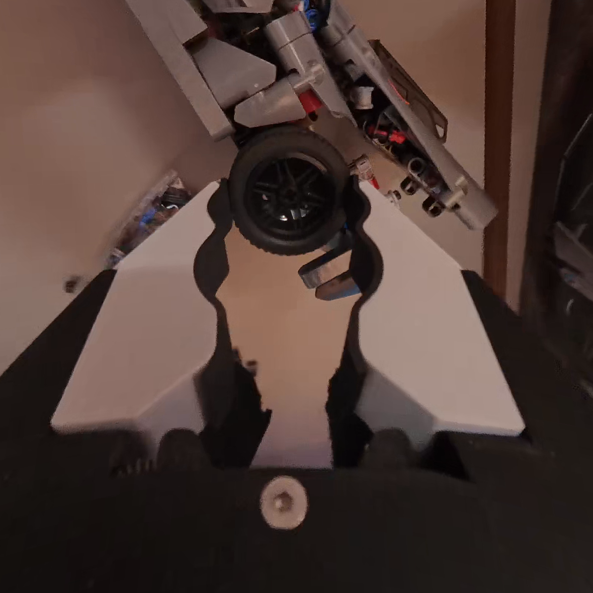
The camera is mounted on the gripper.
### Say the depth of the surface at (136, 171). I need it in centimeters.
Approximately 24 centimeters.

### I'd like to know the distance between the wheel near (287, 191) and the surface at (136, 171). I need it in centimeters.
Approximately 15 centimeters.

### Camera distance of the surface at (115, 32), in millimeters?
Approximately 202 millimeters.

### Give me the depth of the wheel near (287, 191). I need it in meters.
Approximately 0.13 meters.

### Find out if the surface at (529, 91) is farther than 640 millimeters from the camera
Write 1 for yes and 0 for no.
0

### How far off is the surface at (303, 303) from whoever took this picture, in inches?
Approximately 12 inches.

